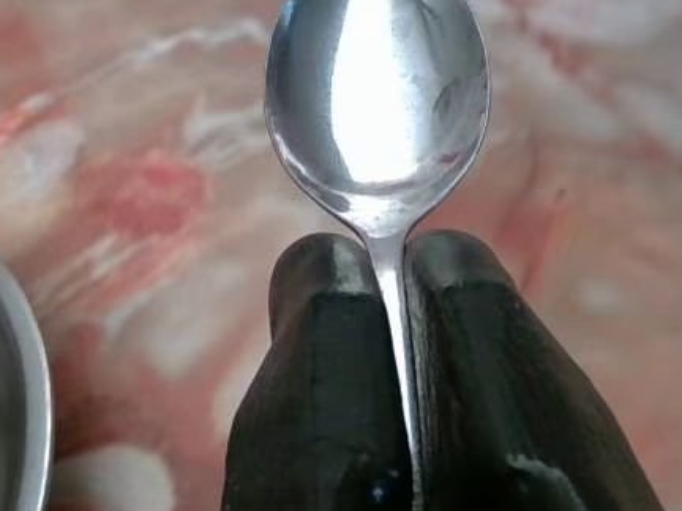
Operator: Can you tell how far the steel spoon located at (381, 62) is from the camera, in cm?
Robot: 12.0cm.
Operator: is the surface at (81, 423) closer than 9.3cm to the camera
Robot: No
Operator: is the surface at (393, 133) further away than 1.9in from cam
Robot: Yes
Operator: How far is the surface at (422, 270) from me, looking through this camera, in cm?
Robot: Maybe 8.9cm.
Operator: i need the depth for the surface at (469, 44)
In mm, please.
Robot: That's 122mm.
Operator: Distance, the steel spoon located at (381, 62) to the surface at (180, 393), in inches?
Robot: Around 4.0in.
